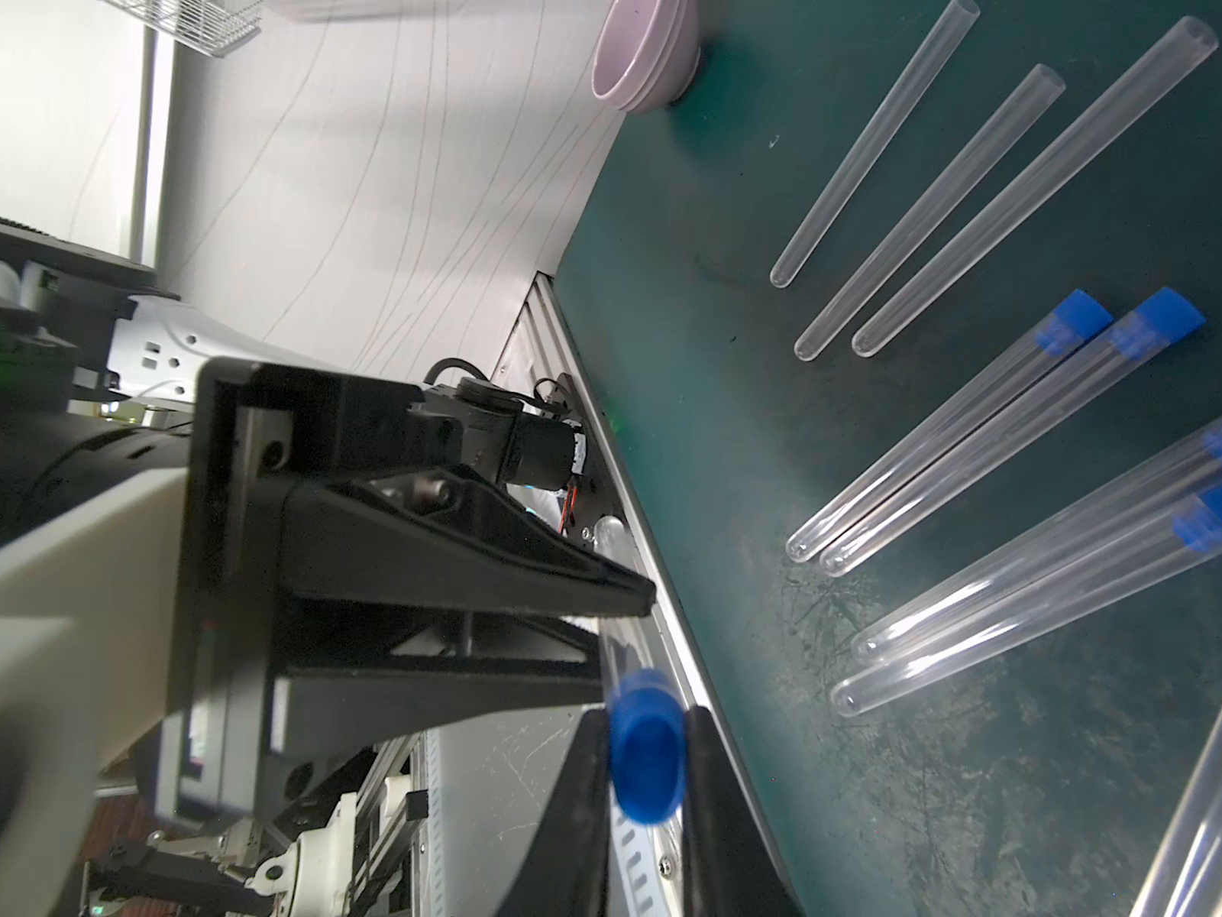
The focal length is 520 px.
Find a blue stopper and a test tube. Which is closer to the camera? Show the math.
Blue stopper: at (649, 750), depth ≈ 8.4 cm
Test tube: at (1189, 43), depth ≈ 18.5 cm
Depths: 8.4 < 18.5
Closer: blue stopper
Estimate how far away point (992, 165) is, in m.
0.23
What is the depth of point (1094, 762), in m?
0.17
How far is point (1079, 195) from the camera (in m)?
0.20
